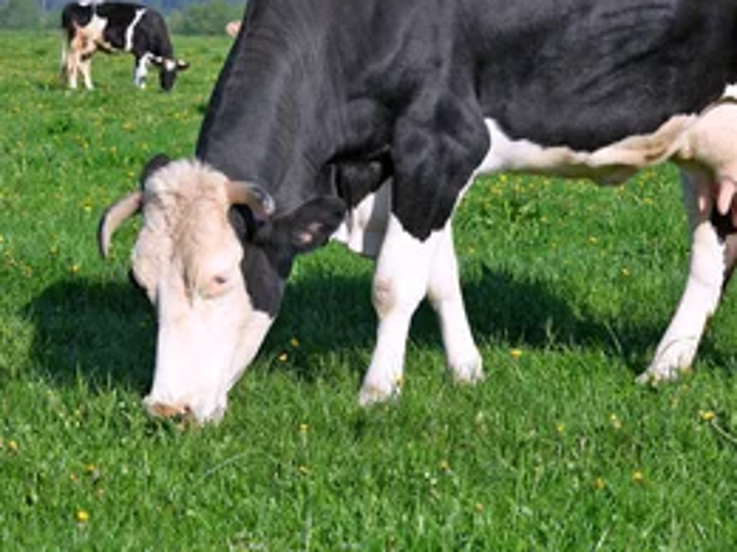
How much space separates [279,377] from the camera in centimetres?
775

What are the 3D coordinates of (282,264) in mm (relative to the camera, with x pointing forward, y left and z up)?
(7148, 384, 50)

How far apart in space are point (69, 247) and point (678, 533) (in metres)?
6.07

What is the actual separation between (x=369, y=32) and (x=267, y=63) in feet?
1.74

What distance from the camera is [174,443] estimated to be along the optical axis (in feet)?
21.0

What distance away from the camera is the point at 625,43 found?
314 inches

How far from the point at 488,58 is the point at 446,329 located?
133cm

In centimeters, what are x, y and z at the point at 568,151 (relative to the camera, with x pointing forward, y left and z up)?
(803, -98, 62)

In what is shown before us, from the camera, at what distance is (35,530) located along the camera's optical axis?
17.2ft

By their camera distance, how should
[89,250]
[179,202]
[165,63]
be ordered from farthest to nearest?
[165,63] → [89,250] → [179,202]

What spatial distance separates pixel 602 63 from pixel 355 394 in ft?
6.66

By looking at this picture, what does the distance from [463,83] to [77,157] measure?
349 inches

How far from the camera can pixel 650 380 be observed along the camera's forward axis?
772cm

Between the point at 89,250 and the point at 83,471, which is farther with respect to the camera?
the point at 89,250

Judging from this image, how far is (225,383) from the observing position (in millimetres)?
6899

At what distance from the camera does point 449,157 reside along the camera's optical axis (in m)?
7.46

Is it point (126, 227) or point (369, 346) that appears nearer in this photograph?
point (369, 346)

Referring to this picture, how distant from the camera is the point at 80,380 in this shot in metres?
7.17

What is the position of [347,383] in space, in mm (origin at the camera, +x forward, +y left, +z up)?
(7751, 104, -515)

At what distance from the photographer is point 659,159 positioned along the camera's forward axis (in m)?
8.45

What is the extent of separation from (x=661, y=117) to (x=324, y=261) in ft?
11.2

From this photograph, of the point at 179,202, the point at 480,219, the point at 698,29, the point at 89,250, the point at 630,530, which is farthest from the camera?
the point at 480,219

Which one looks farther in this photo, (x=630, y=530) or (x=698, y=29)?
(x=698, y=29)
